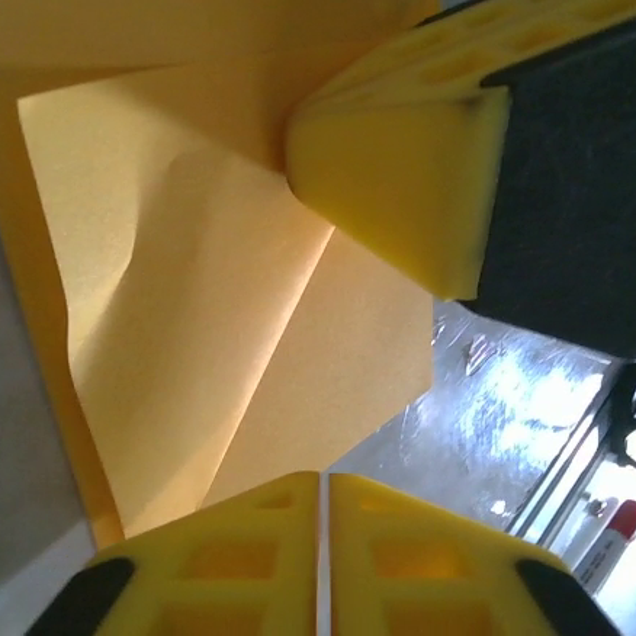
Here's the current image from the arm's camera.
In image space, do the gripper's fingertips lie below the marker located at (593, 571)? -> no
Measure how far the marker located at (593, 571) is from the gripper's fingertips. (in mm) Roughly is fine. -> 300
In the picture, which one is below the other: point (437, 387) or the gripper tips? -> the gripper tips
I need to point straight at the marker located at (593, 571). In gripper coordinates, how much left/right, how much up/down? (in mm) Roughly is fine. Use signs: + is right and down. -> 153, 211
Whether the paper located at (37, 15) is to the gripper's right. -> no
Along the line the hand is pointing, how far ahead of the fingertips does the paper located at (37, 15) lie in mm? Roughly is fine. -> 11
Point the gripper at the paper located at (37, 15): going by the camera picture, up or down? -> up
